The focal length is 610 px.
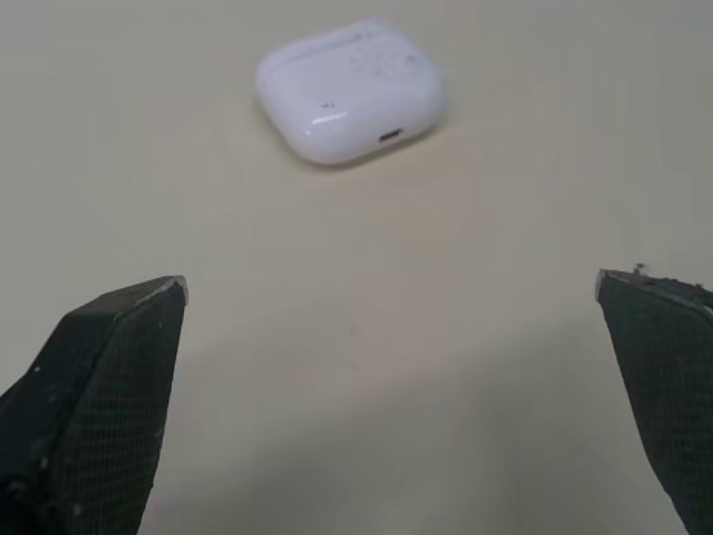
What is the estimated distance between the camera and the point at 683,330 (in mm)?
76

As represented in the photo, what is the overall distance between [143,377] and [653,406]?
0.227 ft

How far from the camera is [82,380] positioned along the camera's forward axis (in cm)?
6.4

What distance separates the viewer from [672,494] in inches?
3.12

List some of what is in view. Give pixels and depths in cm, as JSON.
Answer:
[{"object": "earbud case", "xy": [353, 89], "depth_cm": 15.6}]

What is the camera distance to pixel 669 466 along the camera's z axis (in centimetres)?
8.0

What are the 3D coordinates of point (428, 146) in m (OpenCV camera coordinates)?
(0.020, -0.034, 0.168)

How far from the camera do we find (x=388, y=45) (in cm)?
16.5

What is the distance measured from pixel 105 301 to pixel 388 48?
0.374 feet

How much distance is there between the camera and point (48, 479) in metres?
0.056

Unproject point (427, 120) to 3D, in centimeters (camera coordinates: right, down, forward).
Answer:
(1.9, -4.0, 16.2)

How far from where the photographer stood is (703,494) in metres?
0.073

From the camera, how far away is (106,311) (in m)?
0.075

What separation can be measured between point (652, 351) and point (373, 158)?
3.89 inches
